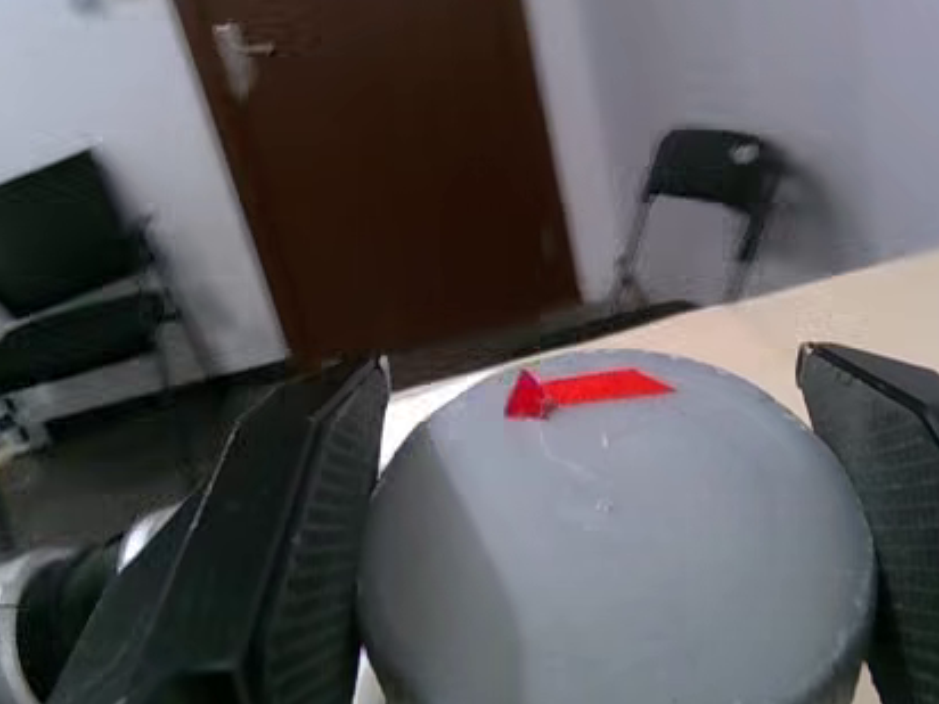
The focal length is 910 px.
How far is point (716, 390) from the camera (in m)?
0.093
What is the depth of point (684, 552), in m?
0.076
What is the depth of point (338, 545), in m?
0.075
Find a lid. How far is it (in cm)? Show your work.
Location: (614, 577)
Endpoints: (363, 562), (869, 626)
Size in the image = sqrt((869 - 363)^2 + (626 - 562)^2) = 510 px
Real size ≈ 4.3 cm
Distance = focal length * real size / size in the image = 910 * 4.3 / 510 = 7.7 cm
